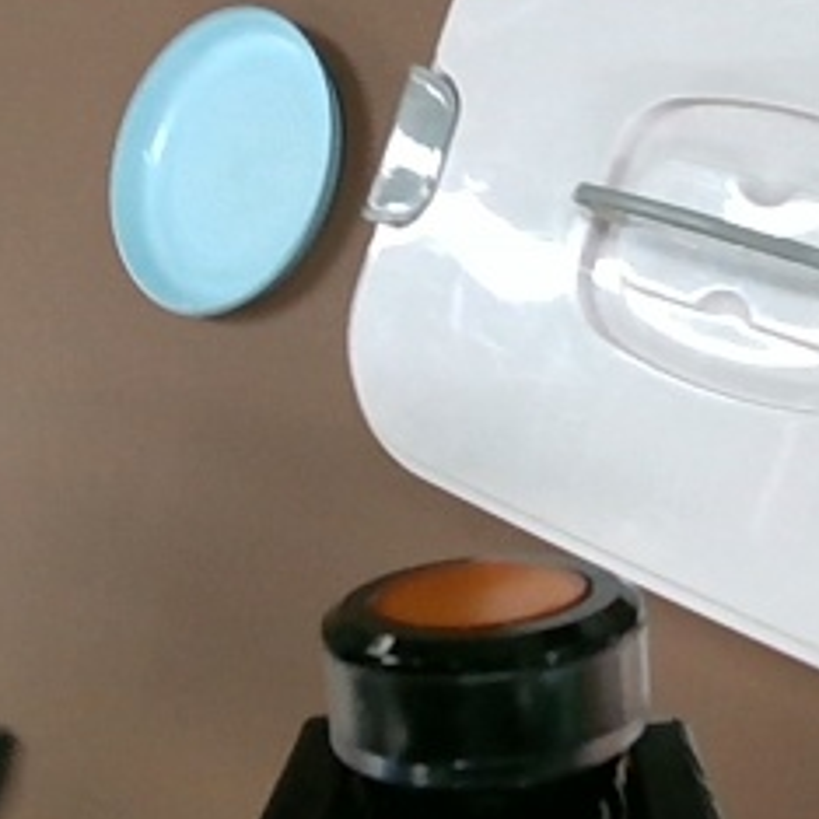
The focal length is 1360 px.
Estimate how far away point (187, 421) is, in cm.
79.6
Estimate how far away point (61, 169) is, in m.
0.90
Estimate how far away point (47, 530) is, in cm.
84.5
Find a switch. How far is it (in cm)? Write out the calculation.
Pixel: (488, 677)
Endpoints: (328, 682), (646, 664)
Span in pixels = √((646 - 328)² + (682 - 664)²) = 319 px
Physical span ≈ 3.3 cm
Distance from the camera = focal length · physical span / span in pixels = 1360 · 3.3 / 319 = 14.1 cm
